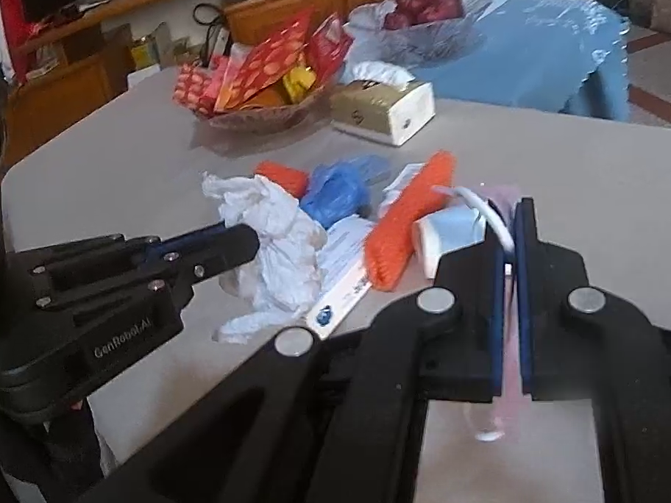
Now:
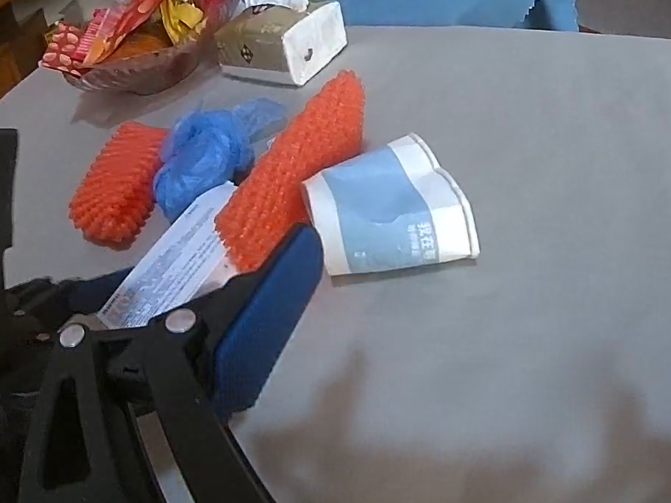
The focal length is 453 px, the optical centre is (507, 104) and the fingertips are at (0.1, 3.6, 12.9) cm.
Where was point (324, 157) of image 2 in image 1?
[429, 206]
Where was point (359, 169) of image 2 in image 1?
[452, 215]
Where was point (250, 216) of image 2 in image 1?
[384, 246]
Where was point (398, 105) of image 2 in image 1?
[476, 170]
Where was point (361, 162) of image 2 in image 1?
[453, 211]
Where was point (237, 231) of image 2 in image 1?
[376, 255]
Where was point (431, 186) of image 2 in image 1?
[498, 229]
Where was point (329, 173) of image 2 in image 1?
[433, 217]
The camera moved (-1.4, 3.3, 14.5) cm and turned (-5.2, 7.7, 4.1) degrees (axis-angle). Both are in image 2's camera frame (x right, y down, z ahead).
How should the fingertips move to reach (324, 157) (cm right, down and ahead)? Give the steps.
In image 1: (429, 206)
Lens distortion: too large to triangulate
Depth ≈ 23.6 cm
Right of the camera ≈ -10.2 cm
Down from the camera ≈ 2.9 cm
From the fingertips = (right, down, depth) - fingertips = (-10.2, 2.9, 23.6) - (0.1, 3.6, 12.9) = (-10.3, -0.7, 10.7) cm
Is that point where the fingertips would close? no
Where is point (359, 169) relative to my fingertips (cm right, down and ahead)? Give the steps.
In image 1: (452, 215)
Lens distortion: too large to triangulate
Depth ≈ 22.3 cm
Right of the camera ≈ -7.6 cm
Down from the camera ≈ 3.4 cm
From the fingertips = (right, down, depth) - fingertips = (-7.6, 3.4, 22.3) - (0.1, 3.6, 12.9) = (-7.7, -0.2, 9.4) cm
Is that point where the fingertips would close? no
